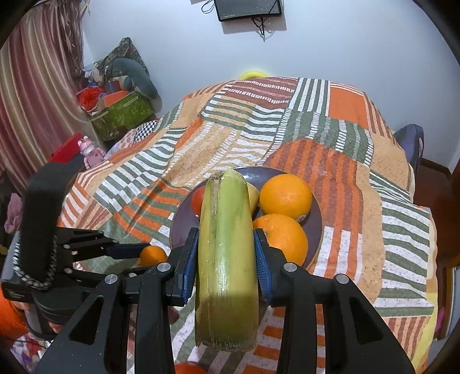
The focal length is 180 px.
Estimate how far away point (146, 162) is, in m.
0.387
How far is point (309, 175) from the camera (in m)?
0.267
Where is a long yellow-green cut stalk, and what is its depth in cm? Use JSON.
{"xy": [227, 259], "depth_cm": 8.4}
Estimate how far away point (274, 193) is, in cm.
19.2
